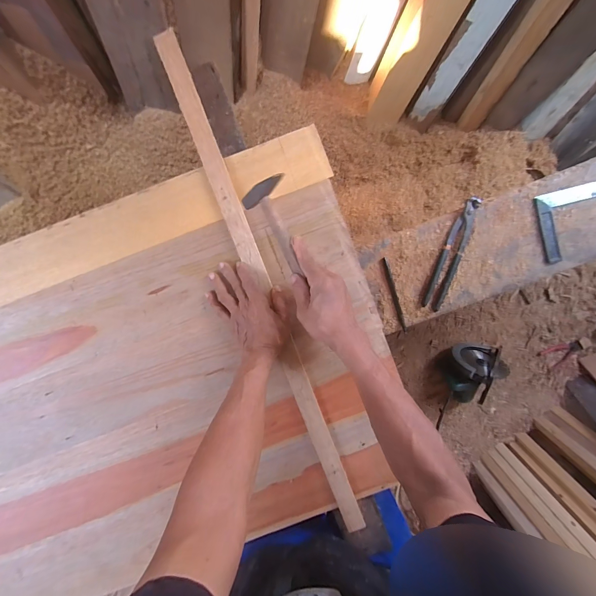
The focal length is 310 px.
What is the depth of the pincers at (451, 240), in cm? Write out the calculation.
Edges: (477, 197), (431, 307)
Actual size ≈ 22.7 cm
Apparent size = √((477 - 431)² + (307 - 197)²) = 119 px
Depth = focal length · actual size / apparent size = 310 · 22.7 / 119 = 59.1 cm
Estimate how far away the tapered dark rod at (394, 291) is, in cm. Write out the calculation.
Edges: (383, 257), (405, 331)
Actual size ≈ 14.9 cm
Apparent size = √((405 - 383)² + (331 - 257)²) = 77 px
Depth = focal length · actual size / apparent size = 310 · 14.9 / 77 = 60.0 cm
